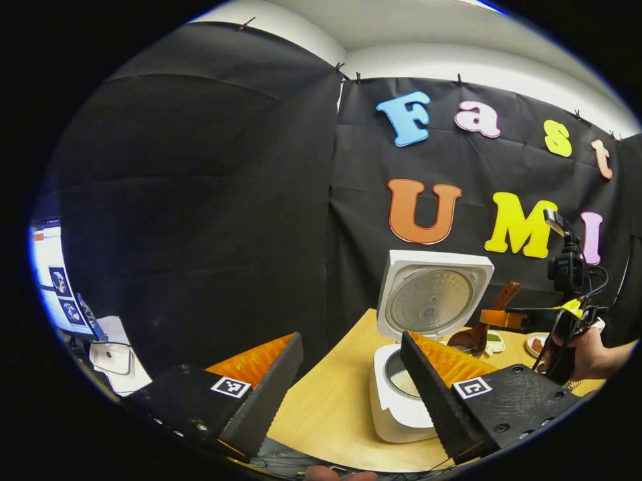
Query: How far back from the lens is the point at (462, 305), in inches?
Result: 14.1
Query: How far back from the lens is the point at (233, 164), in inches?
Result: 22.6
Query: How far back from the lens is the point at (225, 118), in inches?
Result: 19.8
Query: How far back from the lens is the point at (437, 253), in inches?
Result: 13.5
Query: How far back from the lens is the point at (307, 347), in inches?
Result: 36.4
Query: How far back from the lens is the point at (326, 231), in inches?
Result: 36.7
